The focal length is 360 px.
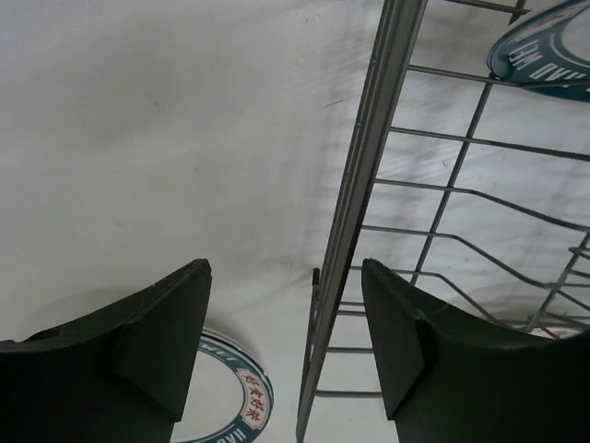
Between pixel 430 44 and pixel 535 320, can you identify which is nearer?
pixel 430 44

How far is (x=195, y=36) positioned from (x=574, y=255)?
0.992 ft

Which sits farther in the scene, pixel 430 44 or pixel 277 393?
pixel 277 393

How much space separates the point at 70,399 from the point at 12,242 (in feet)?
0.712

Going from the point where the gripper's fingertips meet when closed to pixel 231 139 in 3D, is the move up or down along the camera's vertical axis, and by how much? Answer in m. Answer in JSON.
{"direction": "up", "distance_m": 0.065}

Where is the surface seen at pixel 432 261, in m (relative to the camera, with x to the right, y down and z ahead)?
(0.099, 0.026, 0.264)

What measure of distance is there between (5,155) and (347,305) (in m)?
0.237

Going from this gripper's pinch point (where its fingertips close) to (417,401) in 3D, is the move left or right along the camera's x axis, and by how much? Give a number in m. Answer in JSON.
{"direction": "right", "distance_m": 0.032}

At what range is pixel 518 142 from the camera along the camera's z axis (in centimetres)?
21.9

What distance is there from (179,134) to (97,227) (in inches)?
3.27

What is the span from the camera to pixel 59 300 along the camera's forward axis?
0.251 m

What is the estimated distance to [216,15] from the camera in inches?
6.70

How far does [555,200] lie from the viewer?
245 millimetres

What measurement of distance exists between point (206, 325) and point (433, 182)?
7.65 inches

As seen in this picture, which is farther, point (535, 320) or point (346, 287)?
point (535, 320)

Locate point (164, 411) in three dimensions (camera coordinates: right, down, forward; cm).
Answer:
(-3.7, 5.1, 9.8)

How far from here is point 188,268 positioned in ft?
0.427

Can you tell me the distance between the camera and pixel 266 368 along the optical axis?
0.310m

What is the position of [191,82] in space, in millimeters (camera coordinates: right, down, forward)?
(-55, -74, 185)

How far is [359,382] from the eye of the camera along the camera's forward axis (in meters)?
0.334

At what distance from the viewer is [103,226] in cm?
22.4

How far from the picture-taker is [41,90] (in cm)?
18.1

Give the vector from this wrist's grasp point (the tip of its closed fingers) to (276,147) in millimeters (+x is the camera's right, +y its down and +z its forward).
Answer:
(-7, -62, 58)

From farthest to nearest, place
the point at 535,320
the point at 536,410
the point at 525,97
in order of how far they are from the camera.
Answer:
the point at 535,320 > the point at 525,97 > the point at 536,410

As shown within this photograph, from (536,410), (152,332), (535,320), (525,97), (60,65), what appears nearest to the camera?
(536,410)

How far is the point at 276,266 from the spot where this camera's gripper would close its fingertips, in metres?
0.105

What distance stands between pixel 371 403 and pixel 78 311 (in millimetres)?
266
